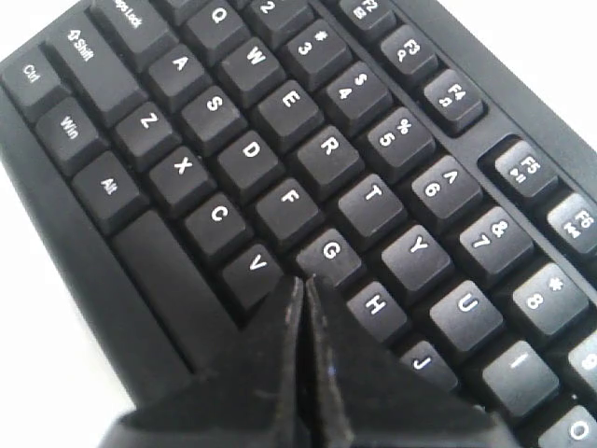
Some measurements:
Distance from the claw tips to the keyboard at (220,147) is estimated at 6.0 cm.
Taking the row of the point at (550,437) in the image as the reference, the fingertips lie above it.
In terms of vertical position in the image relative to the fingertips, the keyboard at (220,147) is further up.
